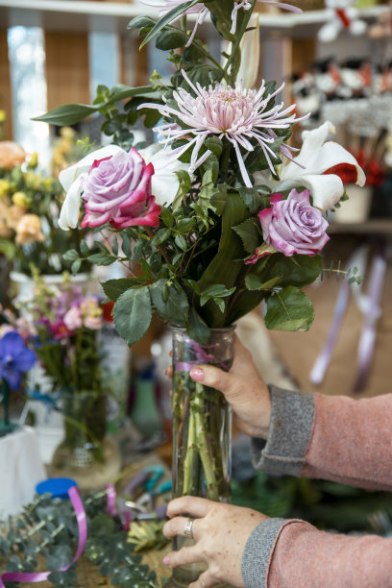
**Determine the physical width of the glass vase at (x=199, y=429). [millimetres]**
60 millimetres

